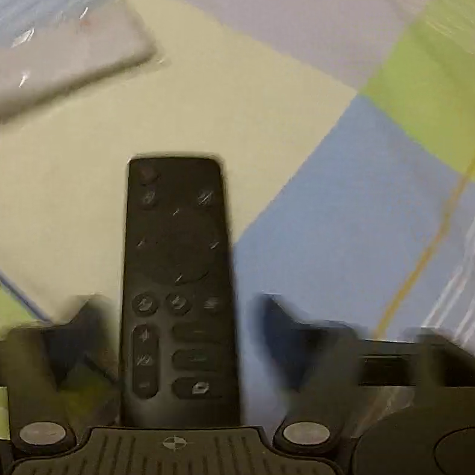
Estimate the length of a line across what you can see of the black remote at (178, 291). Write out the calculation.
Actual size ≈ 3.4 cm
Edges: (123, 293), (233, 291)
Size in pixels = √((233 - 123)² + (293 - 291)²) = 110 px
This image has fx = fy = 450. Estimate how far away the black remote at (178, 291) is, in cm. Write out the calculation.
Depth = focal length × actual size / size in pixels = 450 × 3.4 / 110 = 13.9 cm
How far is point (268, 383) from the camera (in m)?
0.143
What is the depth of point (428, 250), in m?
0.165
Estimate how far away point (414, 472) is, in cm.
4.3
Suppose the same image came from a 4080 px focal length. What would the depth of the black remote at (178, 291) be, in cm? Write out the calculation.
Depth = focal length × actual size / size in pixels = 4080 × 3.4 / 110 = 126.1 cm
